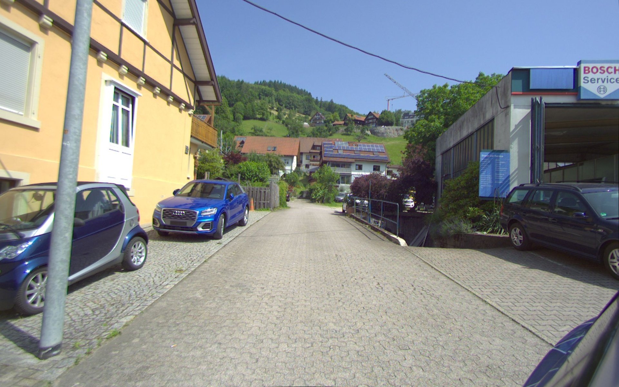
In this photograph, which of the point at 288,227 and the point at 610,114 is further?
the point at 610,114

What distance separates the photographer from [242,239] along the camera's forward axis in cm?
883

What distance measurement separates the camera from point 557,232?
20.8 ft

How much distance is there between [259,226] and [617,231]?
29.7ft

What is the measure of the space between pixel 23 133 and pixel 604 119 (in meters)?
19.0

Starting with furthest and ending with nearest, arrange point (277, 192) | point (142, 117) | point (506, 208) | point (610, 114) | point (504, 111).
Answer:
point (277, 192)
point (610, 114)
point (504, 111)
point (142, 117)
point (506, 208)

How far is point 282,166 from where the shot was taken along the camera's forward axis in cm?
6640

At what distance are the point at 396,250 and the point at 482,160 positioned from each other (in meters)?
9.48

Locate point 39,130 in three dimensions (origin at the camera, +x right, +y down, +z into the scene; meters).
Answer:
(-5.56, -1.19, 6.68)

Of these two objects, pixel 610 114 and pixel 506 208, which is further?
pixel 610 114

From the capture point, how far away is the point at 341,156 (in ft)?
231

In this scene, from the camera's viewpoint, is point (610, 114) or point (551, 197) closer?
point (551, 197)

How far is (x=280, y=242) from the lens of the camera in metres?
8.56

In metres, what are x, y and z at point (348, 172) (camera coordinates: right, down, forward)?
(9.36, -3.55, 68.72)

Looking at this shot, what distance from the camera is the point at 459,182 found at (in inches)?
446

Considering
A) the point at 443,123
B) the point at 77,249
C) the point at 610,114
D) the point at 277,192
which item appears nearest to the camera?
the point at 77,249

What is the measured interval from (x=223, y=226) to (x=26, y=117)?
4750 millimetres

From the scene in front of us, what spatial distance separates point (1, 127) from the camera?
5.98 m

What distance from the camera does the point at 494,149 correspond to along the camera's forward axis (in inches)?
410

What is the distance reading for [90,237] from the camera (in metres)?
4.63

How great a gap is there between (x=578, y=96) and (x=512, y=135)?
227 cm

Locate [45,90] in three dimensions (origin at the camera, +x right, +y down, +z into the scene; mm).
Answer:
(-5518, -2037, 6797)

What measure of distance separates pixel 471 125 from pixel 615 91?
4.95 m
